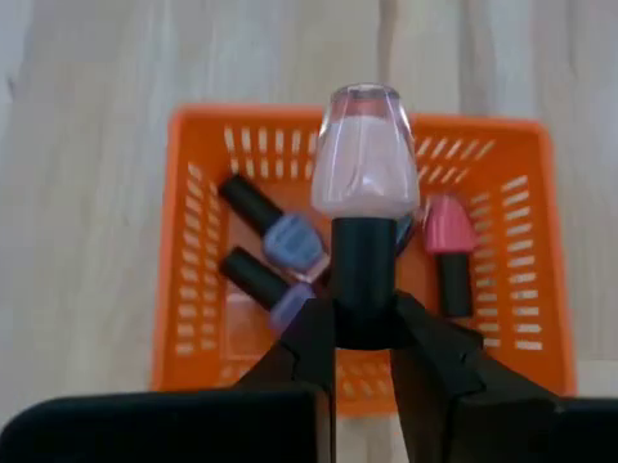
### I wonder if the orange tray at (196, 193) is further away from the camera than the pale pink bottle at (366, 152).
yes

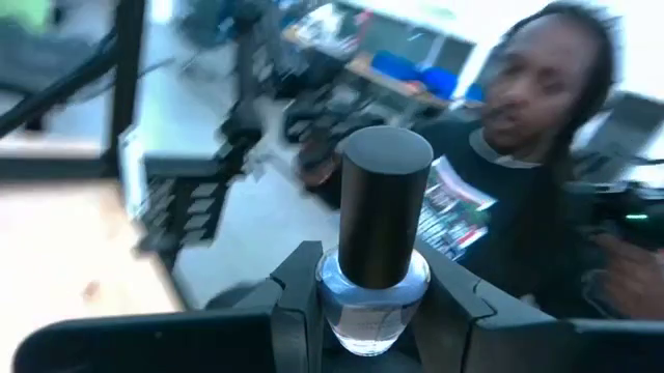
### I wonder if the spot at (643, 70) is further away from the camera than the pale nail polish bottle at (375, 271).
yes

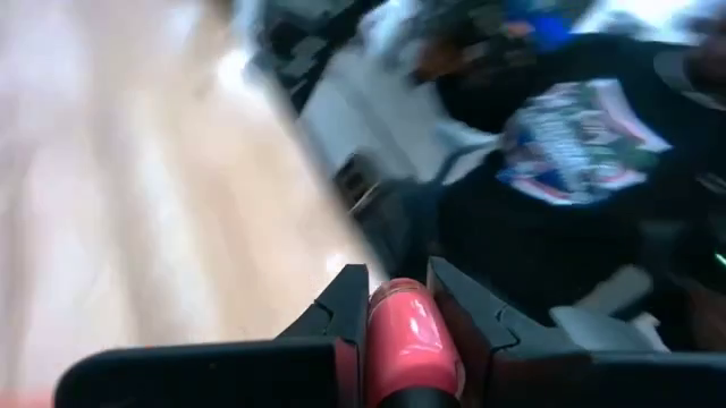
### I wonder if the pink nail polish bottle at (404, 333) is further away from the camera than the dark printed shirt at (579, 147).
no

